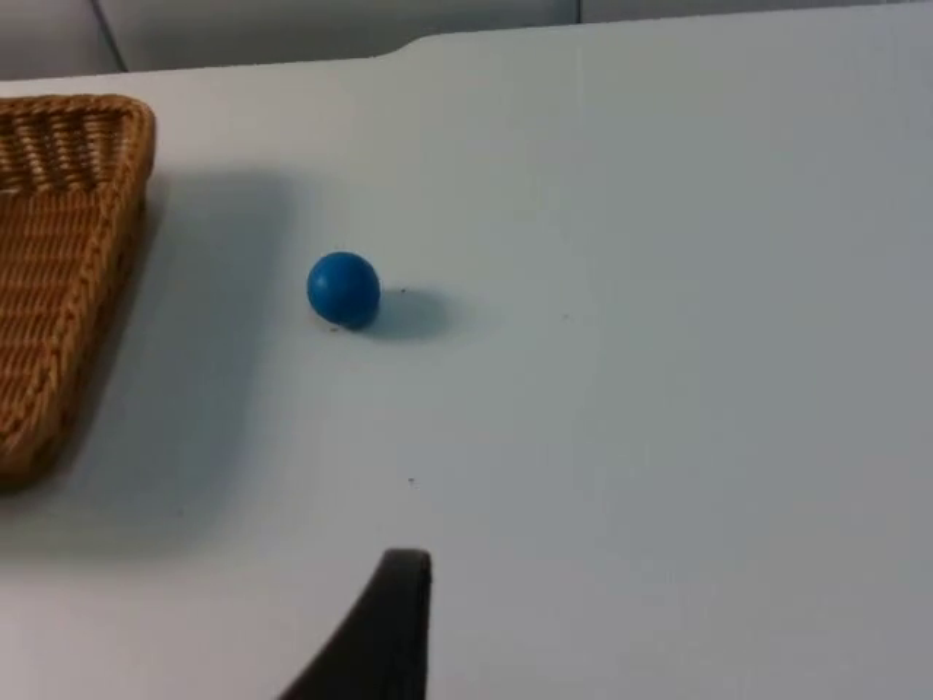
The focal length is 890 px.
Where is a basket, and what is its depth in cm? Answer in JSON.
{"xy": [59, 250], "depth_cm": 56.7}
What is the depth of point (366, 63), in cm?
72.9
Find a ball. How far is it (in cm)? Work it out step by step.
Location: (344, 288)
Endpoints: (307, 277), (379, 301)
Apparent size = √((379 - 307)² + (301 - 277)²) = 76 px
Physical size ≈ 4.3 cm
Distance from the camera = focal length × physical size / apparent size = 890 × 4.3 / 76 = 50.4 cm
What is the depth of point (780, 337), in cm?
50.5
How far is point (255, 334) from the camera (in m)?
0.53
